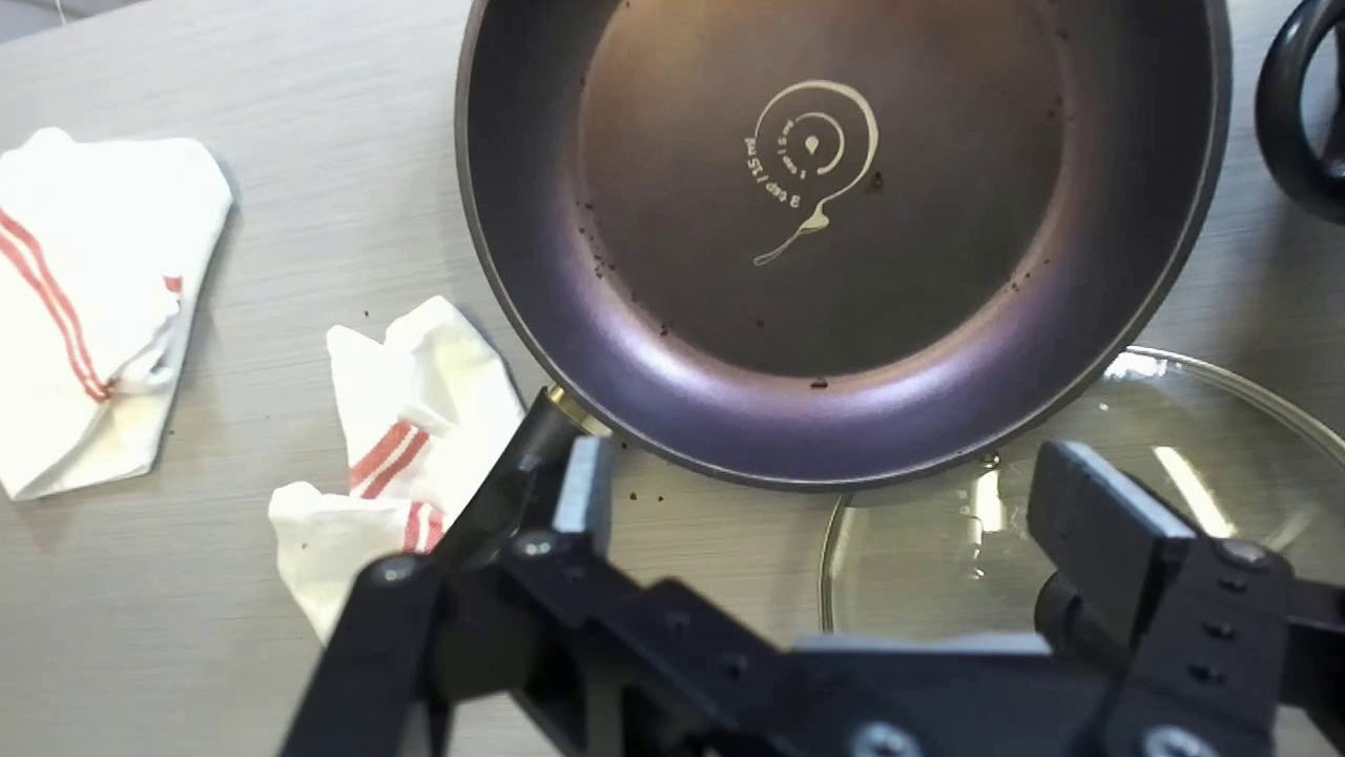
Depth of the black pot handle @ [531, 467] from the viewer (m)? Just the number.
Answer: 0.38
